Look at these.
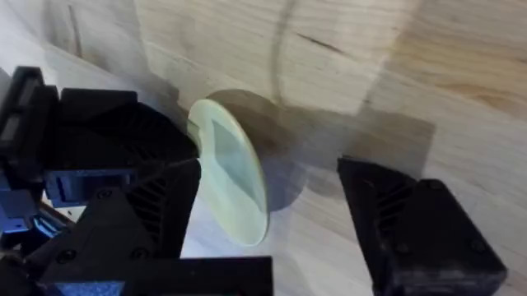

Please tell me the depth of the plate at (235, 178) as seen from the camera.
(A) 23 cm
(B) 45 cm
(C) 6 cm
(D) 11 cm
A

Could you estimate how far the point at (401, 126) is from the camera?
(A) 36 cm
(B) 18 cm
B

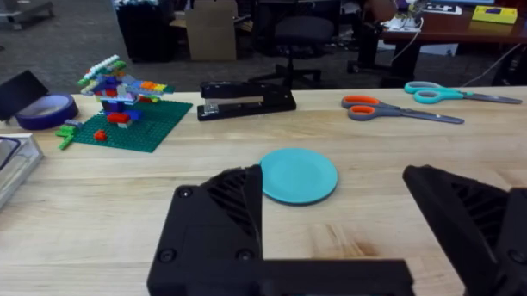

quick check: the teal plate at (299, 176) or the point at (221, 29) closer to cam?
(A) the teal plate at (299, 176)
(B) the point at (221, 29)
A

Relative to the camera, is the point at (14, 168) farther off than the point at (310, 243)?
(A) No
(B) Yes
B

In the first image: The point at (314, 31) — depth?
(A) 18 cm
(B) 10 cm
A

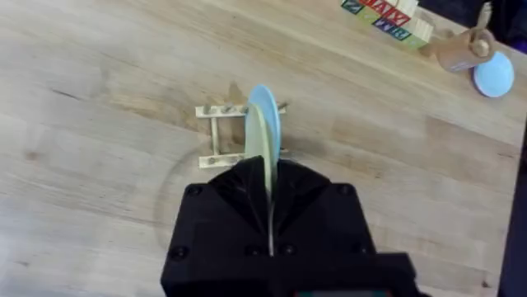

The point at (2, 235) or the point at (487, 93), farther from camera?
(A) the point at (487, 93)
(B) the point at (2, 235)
A

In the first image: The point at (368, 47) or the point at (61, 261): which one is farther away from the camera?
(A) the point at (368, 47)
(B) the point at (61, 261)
A

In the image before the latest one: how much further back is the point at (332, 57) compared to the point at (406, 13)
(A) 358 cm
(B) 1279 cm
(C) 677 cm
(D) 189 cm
D

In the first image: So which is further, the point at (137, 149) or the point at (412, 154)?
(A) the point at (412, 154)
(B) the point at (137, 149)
B

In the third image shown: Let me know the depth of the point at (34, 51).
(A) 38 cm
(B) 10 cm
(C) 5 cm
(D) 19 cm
A

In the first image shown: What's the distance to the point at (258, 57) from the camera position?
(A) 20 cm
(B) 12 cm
A

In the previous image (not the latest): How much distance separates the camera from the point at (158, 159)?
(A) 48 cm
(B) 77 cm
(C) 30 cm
A

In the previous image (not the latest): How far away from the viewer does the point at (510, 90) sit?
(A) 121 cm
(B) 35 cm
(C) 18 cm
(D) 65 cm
D

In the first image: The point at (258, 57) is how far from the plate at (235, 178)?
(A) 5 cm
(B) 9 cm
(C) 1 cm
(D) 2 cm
B

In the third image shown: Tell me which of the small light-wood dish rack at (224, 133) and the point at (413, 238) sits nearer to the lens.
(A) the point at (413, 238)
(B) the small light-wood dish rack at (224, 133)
B

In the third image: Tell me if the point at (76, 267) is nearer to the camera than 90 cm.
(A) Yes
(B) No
A

